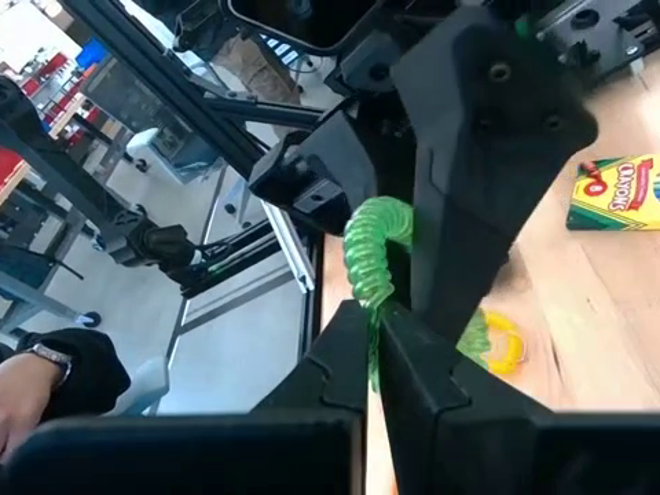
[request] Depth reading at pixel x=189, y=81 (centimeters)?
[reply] Estimated at 49.2 cm.
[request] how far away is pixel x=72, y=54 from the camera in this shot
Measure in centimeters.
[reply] Its depth is about 419.9 cm.
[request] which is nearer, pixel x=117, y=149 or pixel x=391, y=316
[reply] The nearer one is pixel x=391, y=316.
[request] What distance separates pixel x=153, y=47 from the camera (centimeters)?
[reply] 46.7 cm.
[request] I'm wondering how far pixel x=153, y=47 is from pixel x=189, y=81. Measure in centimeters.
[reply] About 4.8 cm.
